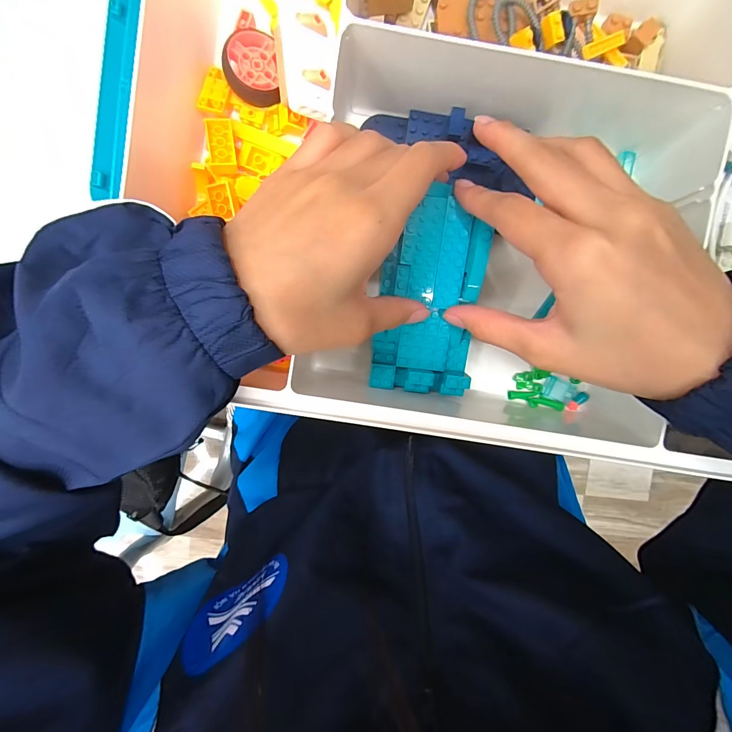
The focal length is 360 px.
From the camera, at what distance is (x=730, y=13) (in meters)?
0.194

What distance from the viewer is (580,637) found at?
175mm

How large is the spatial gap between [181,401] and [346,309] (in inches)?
3.16

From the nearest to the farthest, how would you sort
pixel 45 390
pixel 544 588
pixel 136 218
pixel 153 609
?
1. pixel 45 390
2. pixel 136 218
3. pixel 544 588
4. pixel 153 609

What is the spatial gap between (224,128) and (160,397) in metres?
0.184

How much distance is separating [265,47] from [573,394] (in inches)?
12.24

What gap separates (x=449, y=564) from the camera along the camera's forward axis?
22.4 cm

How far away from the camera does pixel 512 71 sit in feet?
0.709

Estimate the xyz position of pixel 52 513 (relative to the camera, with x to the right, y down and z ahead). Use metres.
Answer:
(-0.157, 0.074, 0.180)

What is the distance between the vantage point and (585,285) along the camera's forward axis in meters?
0.143

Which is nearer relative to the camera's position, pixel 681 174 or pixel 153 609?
pixel 681 174

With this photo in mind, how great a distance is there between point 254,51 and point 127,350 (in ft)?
0.701

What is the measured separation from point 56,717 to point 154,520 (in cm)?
33.6

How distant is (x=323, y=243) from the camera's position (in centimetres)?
14.6

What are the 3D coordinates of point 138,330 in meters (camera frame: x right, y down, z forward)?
(-0.084, -0.013, 0.133)

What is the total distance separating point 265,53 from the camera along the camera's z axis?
22.7cm

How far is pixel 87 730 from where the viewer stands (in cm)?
16.8

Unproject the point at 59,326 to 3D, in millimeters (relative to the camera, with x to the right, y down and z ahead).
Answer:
(-111, -14, 130)

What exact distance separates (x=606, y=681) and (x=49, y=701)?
0.824ft

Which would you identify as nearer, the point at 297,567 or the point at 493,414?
the point at 297,567

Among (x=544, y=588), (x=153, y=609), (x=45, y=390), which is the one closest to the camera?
(x=45, y=390)

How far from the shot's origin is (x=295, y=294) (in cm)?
14.9

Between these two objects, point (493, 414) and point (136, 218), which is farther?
point (493, 414)
